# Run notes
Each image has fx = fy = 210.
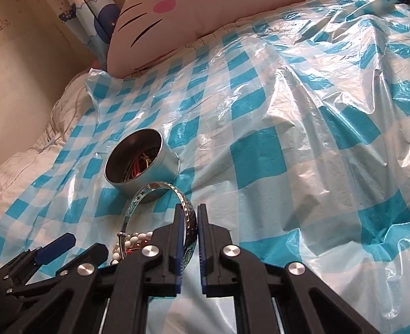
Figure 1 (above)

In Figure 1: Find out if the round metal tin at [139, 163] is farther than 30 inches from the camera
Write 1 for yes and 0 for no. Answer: 0
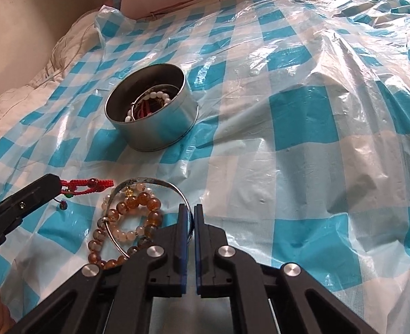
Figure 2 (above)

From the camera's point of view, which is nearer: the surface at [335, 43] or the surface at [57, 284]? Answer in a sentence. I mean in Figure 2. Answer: The surface at [57, 284] is closest.
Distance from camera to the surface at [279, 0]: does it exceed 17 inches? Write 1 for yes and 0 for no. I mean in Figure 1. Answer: 1
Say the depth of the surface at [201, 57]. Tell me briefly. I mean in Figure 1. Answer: 24.7 inches or so.
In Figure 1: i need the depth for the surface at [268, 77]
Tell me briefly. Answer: About 11.4 inches.
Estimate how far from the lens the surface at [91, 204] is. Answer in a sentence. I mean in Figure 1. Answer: That's 11.9 inches.
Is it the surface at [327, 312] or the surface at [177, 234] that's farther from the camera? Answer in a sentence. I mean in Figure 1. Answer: The surface at [177, 234] lies farther out.
